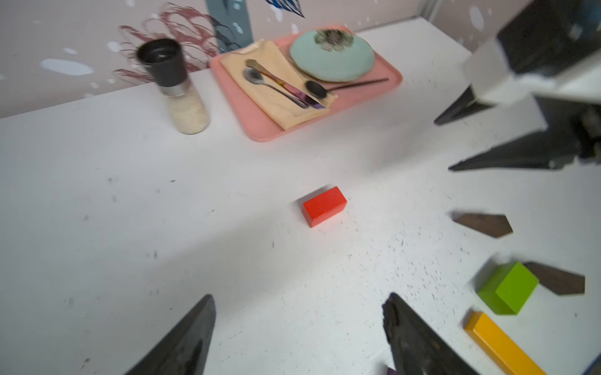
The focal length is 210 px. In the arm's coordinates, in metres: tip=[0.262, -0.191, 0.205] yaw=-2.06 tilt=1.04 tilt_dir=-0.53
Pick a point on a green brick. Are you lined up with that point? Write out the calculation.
Green brick: at (505, 292)
Where the gripper would land if it went straight down: (290, 319)
Offset right in the picture ≈ 0.261 m
Offset up in the picture ≈ 0.023 m
Picture right, in the arm's axes = (cos(yaw), sin(yaw)) = (cos(-2.06), sin(-2.06)) = (-0.470, -0.883)
Picture up, in the arm's axes = (-sin(yaw), cos(yaw)) = (0.883, -0.470)
Move = offset right * picture right + offset up * picture up = 0.261 * (-0.470, -0.883) + 0.023 * (0.883, -0.470) = (-0.102, -0.241) m
New position = tip + move = (0.262, -0.191) + (-0.102, -0.241) = (0.160, -0.432) m
Distance to move = sqrt((-0.102)^2 + (-0.241)^2) = 0.262 m
Lined up (within 0.02 m)? 0.262 >= 0.02, so no
